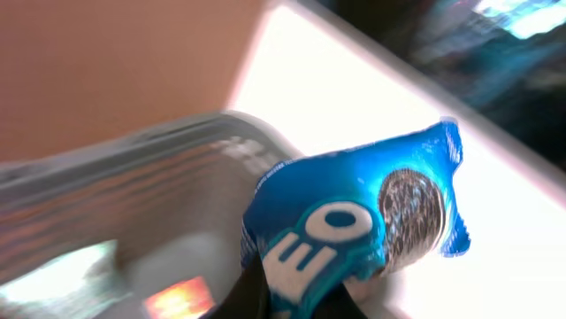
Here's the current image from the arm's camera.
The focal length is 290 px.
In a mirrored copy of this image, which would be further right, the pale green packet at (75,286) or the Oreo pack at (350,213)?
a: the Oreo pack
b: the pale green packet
b
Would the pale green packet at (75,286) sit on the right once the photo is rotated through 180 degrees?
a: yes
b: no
a
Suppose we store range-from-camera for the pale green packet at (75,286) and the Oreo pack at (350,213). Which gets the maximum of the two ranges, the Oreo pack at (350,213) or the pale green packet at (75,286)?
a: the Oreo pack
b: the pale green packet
b
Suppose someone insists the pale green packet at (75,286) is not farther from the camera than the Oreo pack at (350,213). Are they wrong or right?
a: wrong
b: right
a
